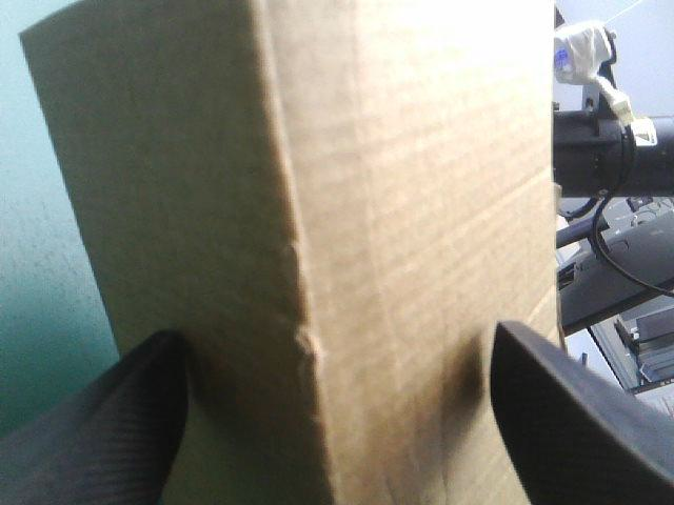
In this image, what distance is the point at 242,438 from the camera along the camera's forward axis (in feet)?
0.36

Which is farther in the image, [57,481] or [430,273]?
[430,273]

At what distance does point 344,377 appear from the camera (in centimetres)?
9.3

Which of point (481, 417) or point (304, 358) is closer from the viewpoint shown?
point (304, 358)

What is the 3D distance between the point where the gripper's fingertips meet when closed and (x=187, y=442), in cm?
4.5

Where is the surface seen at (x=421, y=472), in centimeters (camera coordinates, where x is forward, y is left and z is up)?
(11.4, -1.9, -5.4)

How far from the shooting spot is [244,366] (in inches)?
3.98

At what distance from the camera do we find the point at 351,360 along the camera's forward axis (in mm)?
94

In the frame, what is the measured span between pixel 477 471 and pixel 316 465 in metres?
0.06

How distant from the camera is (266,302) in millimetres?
90

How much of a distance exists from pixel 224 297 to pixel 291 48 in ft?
0.15

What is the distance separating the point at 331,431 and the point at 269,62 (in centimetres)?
6.3

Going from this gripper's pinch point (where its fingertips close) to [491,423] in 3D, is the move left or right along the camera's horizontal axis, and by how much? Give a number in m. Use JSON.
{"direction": "right", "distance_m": 0.040}

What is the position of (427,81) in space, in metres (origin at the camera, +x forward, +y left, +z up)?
(0.103, -0.019, 0.029)

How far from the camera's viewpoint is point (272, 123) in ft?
0.26

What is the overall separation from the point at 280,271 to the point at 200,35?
40 mm

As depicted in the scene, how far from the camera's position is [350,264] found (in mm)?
91

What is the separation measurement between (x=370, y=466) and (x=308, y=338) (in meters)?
0.03

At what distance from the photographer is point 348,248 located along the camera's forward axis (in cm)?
9.0

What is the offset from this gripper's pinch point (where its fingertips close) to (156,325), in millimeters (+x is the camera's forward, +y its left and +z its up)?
(3, 43, 8)

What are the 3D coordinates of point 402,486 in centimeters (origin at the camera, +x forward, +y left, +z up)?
(10.9, -1.5, -5.4)

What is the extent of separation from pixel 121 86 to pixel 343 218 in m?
0.05

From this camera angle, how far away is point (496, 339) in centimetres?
11.5
